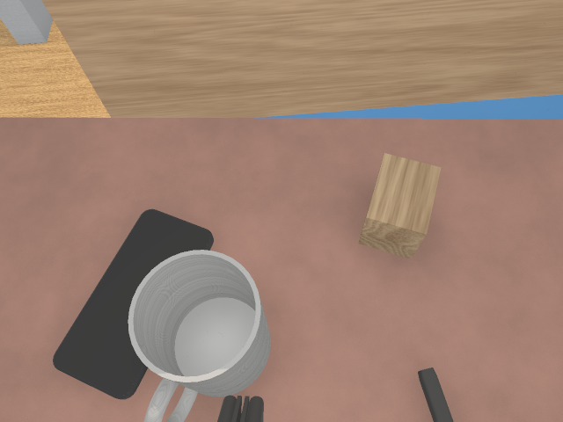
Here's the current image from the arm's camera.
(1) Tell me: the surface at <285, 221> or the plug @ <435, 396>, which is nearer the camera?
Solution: The plug @ <435, 396>
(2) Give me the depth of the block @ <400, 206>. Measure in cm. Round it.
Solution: 34 centimetres
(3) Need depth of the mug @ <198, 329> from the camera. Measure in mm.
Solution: 348 millimetres
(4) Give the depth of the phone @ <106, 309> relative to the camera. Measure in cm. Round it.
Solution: 35 centimetres
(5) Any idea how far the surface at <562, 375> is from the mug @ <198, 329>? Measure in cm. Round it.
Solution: 28 centimetres
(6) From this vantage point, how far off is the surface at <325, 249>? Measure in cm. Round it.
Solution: 38 centimetres
